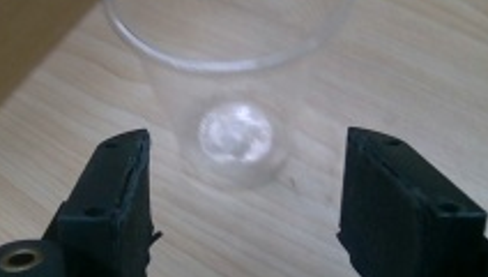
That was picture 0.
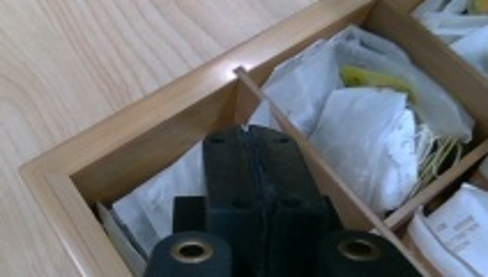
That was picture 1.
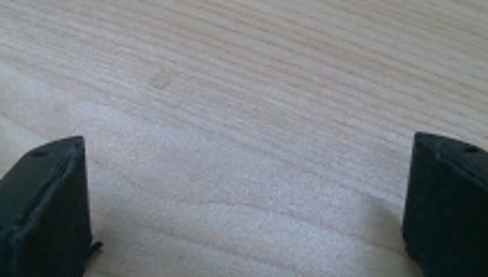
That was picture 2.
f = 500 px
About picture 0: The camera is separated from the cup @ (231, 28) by 25.0 centimetres.
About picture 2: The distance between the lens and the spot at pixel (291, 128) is 12.0 centimetres.
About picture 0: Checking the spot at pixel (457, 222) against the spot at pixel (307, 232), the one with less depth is the spot at pixel (457, 222).
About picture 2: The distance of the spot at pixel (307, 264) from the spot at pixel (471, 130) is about 5.3 centimetres.
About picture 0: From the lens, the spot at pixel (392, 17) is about 25.2 centimetres away.
